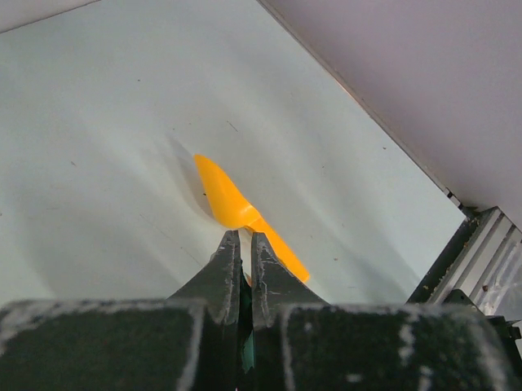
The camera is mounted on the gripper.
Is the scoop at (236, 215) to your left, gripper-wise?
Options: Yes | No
Yes
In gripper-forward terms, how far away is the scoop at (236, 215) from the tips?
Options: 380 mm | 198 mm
198 mm
